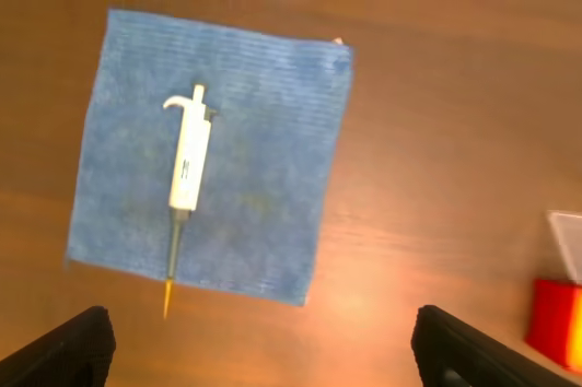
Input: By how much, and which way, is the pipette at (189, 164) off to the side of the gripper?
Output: 92 mm left.
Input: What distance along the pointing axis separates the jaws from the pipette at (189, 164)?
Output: 300 mm.
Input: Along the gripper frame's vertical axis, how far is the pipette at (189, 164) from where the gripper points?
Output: 71 mm down.
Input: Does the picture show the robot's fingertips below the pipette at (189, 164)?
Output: Yes.
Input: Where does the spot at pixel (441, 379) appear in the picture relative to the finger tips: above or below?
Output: Below.
